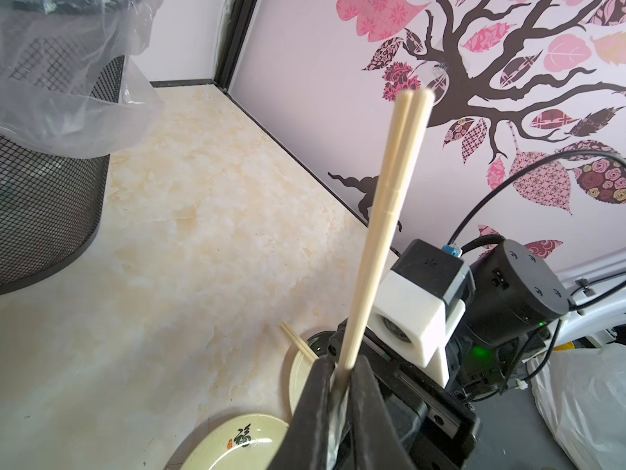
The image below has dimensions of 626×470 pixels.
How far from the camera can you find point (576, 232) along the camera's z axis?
1.727 feet

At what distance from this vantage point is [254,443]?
30.1 cm

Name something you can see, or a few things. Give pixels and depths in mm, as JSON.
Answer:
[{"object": "chopsticks", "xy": [389, 195], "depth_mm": 60}]

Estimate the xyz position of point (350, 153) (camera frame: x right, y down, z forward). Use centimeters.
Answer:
(10.3, -20.5, 68.9)

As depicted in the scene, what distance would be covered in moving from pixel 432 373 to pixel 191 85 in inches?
29.23

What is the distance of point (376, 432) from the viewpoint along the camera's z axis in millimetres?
63

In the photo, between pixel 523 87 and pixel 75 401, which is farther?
pixel 523 87

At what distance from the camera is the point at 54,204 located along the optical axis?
0.24m

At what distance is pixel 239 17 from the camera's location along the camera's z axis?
63.9 centimetres

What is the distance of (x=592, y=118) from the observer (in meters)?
0.44

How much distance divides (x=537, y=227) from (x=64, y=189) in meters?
0.79

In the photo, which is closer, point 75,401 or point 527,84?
point 75,401

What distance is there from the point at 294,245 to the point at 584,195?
0.61 metres

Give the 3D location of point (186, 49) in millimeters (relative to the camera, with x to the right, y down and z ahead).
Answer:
(-284, -396, 614)

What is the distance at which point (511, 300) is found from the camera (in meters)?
0.16

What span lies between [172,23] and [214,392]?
64.6 centimetres

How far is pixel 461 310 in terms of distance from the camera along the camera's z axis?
0.13 m

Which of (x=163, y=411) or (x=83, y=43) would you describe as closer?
(x=83, y=43)
